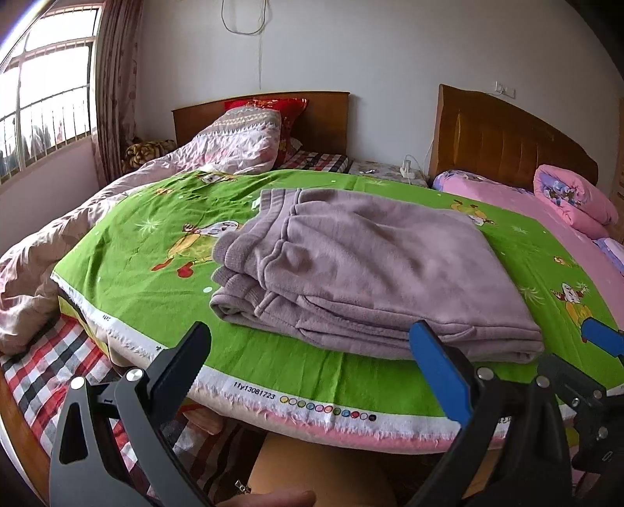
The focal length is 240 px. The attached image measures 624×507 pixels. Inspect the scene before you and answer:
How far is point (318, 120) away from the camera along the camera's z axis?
146.2cm

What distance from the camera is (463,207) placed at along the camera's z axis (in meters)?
0.47

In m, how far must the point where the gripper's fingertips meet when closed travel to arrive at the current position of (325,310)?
0.04

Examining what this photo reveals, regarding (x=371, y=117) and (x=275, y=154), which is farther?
(x=371, y=117)

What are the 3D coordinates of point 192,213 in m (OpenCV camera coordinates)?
(-0.202, -0.074, 0.382)

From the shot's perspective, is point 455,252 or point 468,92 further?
point 468,92

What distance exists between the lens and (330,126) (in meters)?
1.48

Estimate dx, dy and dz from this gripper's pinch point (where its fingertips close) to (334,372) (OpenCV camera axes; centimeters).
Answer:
(2.0, 5.4, 3.8)

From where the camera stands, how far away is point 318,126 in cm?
148.8

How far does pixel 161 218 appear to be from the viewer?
0.37 m

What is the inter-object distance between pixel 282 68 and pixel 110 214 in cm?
154.7

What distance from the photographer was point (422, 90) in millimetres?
1203

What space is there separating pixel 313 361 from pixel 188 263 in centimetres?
19.8

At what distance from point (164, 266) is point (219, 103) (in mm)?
1746

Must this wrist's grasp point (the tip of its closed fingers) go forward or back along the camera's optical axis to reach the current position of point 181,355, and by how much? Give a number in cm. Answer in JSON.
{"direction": "back", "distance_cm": 5.1}

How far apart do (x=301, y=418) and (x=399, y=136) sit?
5.632 ft

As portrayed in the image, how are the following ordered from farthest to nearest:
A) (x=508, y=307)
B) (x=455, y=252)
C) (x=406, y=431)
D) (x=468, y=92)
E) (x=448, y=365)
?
1. (x=468, y=92)
2. (x=455, y=252)
3. (x=508, y=307)
4. (x=406, y=431)
5. (x=448, y=365)

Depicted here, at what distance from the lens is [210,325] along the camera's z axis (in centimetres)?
20.2

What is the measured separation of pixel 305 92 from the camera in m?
1.36

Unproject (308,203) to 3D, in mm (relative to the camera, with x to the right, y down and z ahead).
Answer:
(0, -60, 272)

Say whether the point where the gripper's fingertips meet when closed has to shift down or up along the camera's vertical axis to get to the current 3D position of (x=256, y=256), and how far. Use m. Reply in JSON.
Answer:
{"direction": "up", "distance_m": 0.034}

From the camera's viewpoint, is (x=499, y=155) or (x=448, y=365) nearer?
(x=448, y=365)

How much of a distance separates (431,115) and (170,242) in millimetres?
1700

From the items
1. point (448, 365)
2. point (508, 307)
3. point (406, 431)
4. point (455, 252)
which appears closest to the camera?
point (448, 365)

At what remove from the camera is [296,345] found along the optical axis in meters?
0.19

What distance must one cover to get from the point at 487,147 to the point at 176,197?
1737 millimetres

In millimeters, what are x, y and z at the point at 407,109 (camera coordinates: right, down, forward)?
(666, -982, 1312)
